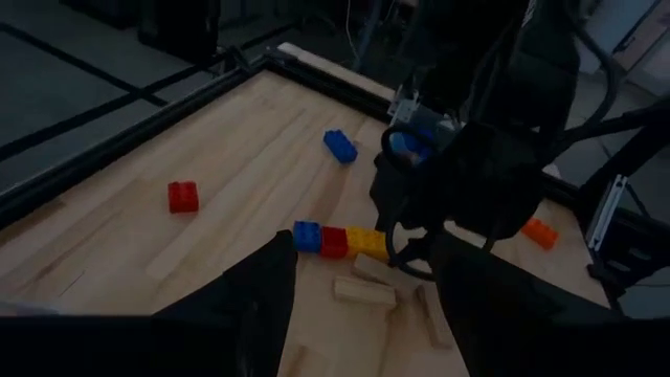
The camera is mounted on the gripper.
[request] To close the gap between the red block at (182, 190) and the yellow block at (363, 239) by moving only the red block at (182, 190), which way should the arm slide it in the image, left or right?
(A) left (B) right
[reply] (B)
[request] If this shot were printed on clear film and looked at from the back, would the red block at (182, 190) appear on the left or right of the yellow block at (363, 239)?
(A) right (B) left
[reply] (A)
